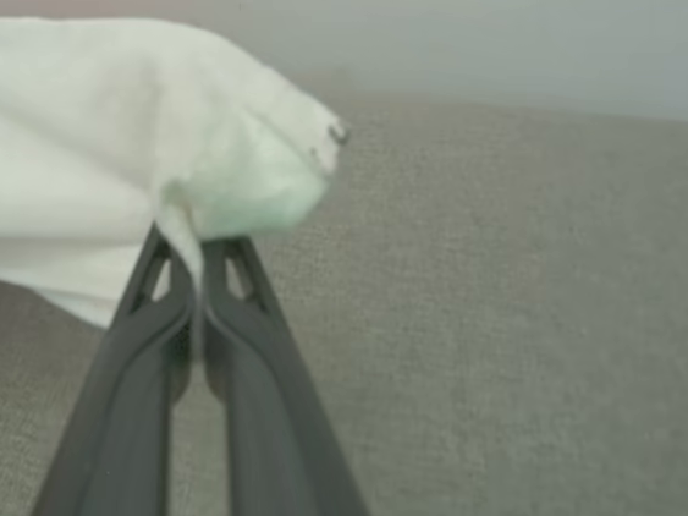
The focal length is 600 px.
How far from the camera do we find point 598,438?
22.6 cm

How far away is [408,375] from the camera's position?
0.229 meters

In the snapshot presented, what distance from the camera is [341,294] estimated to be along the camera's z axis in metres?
0.248

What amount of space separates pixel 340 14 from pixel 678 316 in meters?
0.328

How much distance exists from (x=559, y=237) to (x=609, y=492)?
0.109 metres

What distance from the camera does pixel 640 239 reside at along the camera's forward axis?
294mm

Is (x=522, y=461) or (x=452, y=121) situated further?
(x=452, y=121)

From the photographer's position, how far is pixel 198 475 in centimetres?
18.6

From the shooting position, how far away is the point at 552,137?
348 mm

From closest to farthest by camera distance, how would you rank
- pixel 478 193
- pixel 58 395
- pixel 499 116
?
1. pixel 58 395
2. pixel 478 193
3. pixel 499 116

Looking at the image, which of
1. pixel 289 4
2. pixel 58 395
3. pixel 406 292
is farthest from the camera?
pixel 289 4

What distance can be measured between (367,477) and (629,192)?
0.198 m

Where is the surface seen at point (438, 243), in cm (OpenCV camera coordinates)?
(3.9, -0.7, 27.4)

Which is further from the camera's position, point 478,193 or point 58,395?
point 478,193

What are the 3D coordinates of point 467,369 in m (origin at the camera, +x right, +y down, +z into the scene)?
(0.042, 0.039, 0.234)

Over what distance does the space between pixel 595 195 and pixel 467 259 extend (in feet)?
0.276

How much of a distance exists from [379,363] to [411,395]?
15 mm

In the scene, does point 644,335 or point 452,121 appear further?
point 452,121

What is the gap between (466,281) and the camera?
0.858ft

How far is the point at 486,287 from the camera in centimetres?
26.1

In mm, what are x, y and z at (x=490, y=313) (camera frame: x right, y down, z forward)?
(54, 20, 253)

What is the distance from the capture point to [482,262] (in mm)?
270

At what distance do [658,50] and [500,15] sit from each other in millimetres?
122
